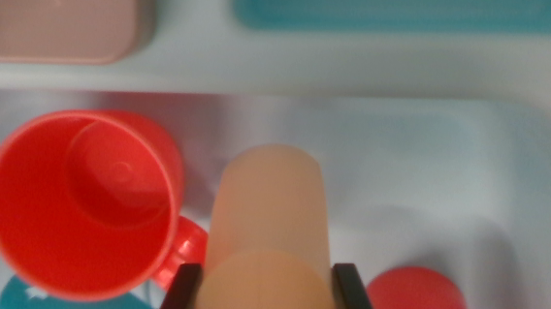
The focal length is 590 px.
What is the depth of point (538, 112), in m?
0.16
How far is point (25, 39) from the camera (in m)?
0.14
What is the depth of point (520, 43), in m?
0.15
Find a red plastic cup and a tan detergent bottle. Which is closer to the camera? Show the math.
Red plastic cup: at (83, 188), depth ≈ 21.3 cm
Tan detergent bottle: at (267, 259), depth ≈ 12.1 cm
Comparison: 12.1 < 21.3
Closer to the camera: tan detergent bottle
